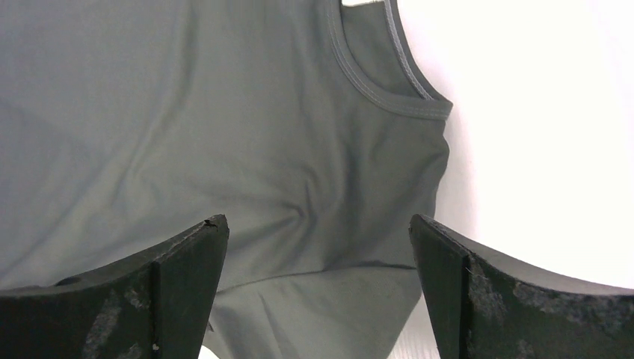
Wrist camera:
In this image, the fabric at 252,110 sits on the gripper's left.
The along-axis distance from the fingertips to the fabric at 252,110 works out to 13.2 cm.
